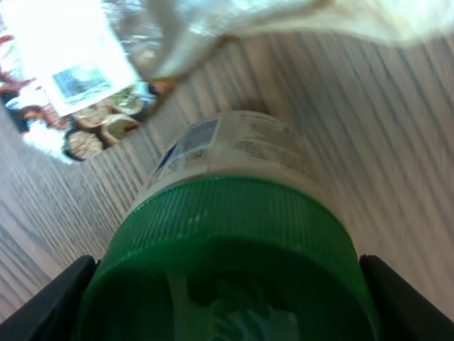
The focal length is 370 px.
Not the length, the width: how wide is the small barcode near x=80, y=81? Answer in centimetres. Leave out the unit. 1.3
